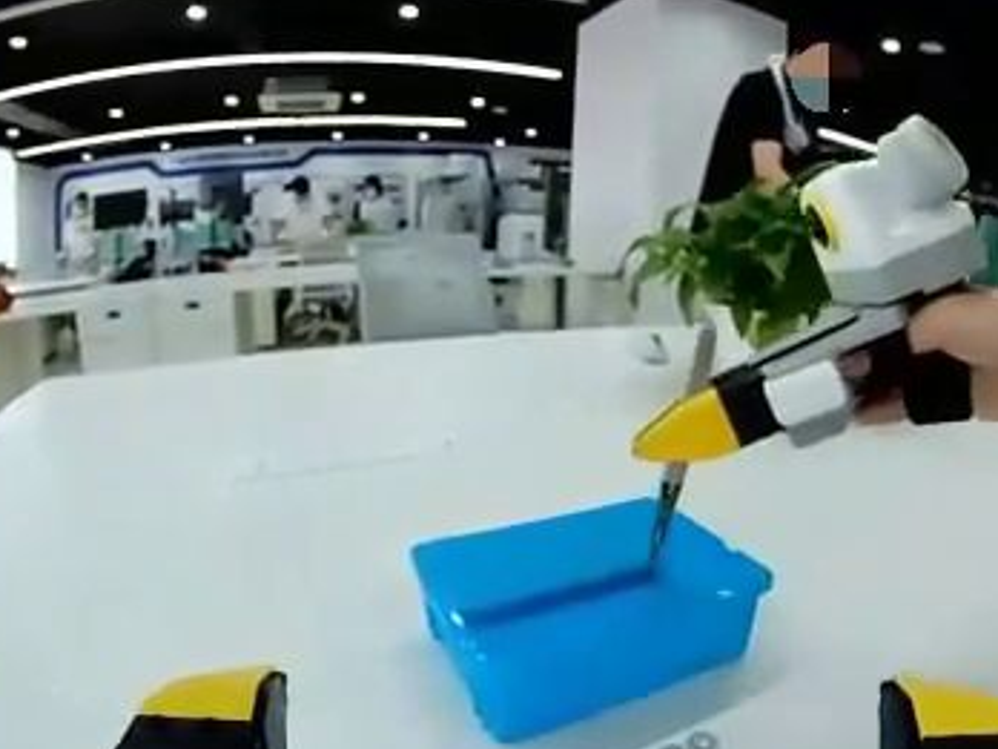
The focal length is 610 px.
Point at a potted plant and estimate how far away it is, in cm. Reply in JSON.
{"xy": [738, 256], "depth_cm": 73.1}
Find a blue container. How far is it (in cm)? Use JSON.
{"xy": [560, 629], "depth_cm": 33.4}
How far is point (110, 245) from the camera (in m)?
3.948
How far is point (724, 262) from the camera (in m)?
0.748
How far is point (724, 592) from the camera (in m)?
0.336
